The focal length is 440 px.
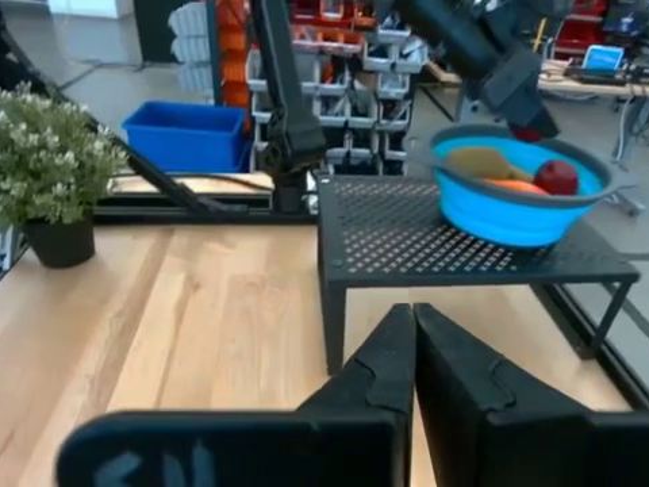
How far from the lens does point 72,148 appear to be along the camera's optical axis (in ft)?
1.712

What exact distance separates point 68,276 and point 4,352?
0.427 feet

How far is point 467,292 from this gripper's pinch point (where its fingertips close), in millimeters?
518

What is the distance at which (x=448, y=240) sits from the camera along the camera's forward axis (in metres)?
0.450

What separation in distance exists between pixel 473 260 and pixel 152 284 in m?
0.405

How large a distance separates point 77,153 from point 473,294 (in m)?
0.524

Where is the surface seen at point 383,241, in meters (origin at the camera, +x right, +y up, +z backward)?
(0.061, 0.002, -0.444)

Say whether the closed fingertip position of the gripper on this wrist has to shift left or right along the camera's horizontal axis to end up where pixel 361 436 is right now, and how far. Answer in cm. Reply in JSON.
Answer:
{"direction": "left", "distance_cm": 1.8}

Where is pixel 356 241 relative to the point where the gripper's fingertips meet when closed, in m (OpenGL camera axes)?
(0.012, 0.021, -0.335)

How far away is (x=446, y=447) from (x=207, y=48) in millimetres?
2816

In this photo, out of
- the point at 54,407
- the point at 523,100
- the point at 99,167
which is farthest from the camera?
the point at 99,167

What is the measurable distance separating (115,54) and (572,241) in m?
5.339

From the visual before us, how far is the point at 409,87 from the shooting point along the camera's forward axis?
2175 millimetres

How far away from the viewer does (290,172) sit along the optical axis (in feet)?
2.197

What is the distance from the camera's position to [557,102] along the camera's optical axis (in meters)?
4.455

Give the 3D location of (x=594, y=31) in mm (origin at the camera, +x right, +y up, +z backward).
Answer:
(2677, 2105, -4073)

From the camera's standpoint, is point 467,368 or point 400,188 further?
point 400,188

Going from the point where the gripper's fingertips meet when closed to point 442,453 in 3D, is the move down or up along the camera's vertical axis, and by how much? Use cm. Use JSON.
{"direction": "down", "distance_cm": 1.8}

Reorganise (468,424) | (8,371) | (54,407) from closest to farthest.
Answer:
(468,424), (54,407), (8,371)

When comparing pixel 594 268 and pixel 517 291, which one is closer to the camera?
pixel 594 268

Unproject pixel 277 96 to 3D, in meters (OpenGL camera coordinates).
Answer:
(-0.065, 0.208, -0.630)

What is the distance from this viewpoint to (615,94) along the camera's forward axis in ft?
7.110

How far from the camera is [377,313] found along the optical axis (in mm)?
553

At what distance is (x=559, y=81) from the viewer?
7.238 feet

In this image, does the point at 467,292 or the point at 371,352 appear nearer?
the point at 371,352

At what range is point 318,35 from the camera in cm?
212.5

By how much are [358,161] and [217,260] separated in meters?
1.792
